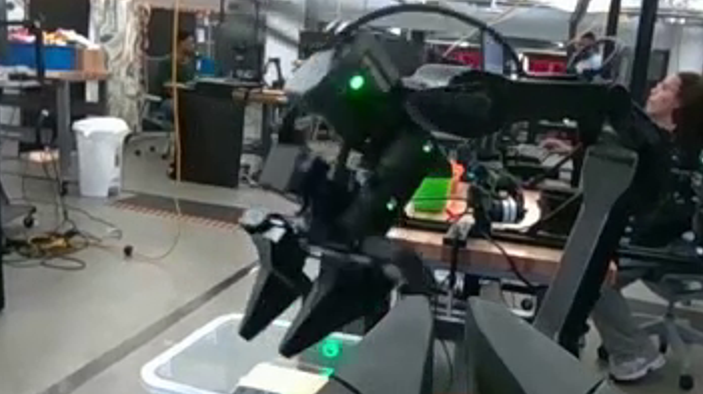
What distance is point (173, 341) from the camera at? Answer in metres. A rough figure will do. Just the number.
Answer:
3.1
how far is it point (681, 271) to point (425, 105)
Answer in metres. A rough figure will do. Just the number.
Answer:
1.5
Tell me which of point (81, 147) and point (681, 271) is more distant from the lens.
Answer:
point (81, 147)
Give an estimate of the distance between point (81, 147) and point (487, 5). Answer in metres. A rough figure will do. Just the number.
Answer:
3.7
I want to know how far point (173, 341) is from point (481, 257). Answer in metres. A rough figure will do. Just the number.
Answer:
1.9
